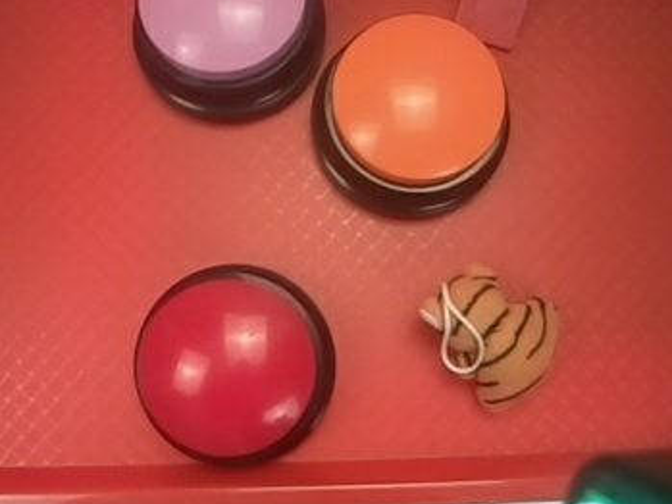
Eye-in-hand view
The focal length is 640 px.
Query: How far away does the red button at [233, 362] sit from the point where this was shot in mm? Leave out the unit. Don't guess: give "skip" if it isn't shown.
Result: 240
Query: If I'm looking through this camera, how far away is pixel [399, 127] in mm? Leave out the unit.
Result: 257
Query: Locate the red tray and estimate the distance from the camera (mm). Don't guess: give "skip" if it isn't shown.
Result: [6, 226], 284 millimetres
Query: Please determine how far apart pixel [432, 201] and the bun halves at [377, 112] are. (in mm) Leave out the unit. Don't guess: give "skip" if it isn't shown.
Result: skip
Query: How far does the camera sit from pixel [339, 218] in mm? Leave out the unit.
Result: 287
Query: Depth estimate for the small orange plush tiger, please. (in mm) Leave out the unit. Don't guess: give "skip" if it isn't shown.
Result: 248
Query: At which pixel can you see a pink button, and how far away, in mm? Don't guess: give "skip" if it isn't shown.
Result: [224, 8], 264 millimetres
